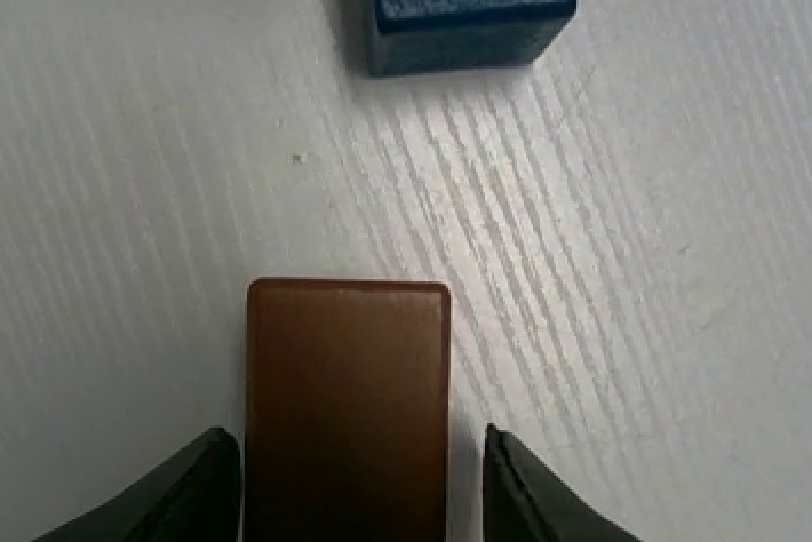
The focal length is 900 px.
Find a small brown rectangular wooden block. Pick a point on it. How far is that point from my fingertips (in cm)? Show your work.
Where the fingertips would meet: at (358, 452), depth ~ 14.9 cm
Small brown rectangular wooden block: at (346, 355), depth ~ 13.1 cm
Ahead = object depth - fingertip depth = 13.1 - 14.9 = -1.8 cm
Right of the fingertips ~ -0.1 cm
Down from the fingertips ~ -1.6 cm
Distance = sqrt(ahead**2 + right**2 + down**2) = sqrt((-1.8)**2 + (-0.1)**2 + (-1.6)**2) = 2.4 cm
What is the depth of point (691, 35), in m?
0.161
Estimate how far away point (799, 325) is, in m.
0.165
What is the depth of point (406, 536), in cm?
13.3
